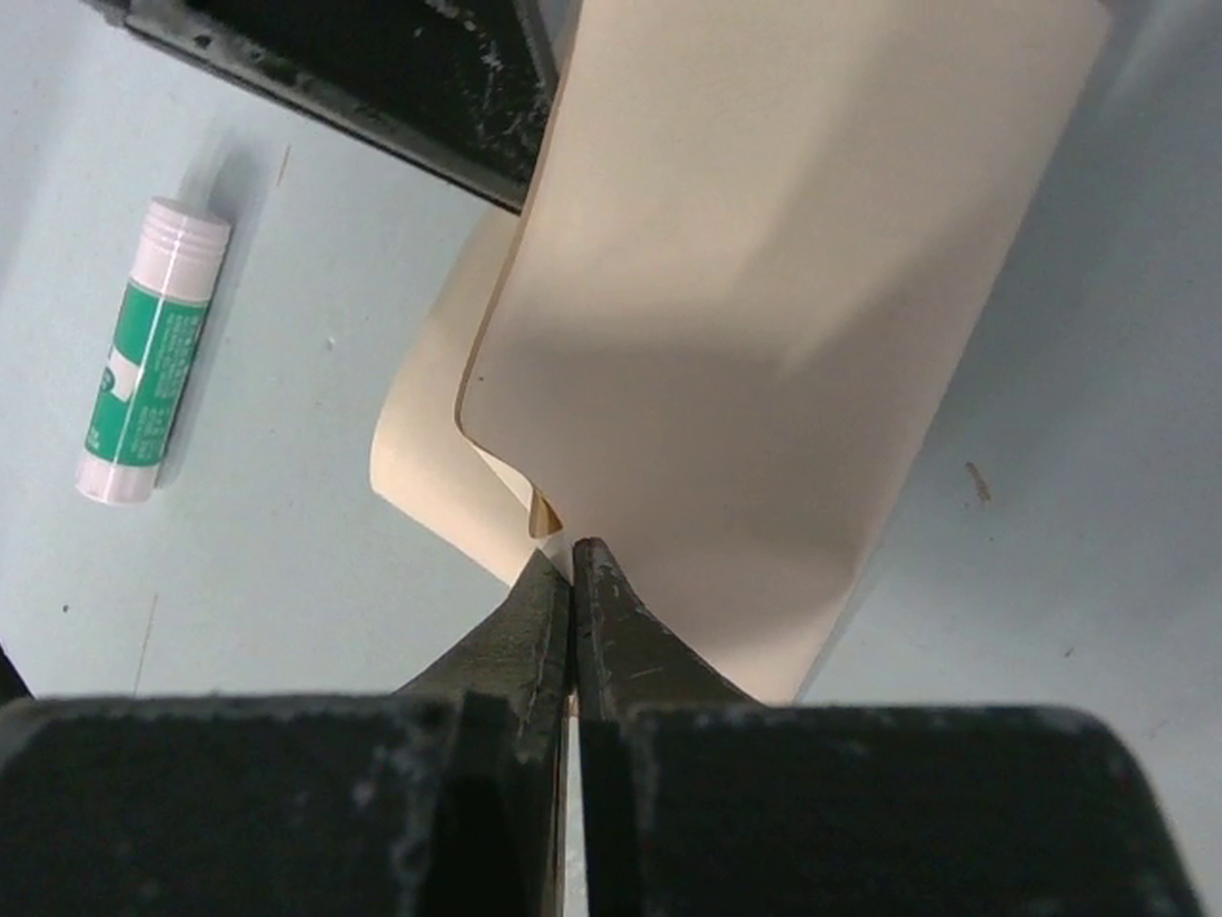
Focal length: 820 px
What is the longest dimension of the green label?
That's around 0.046 m.

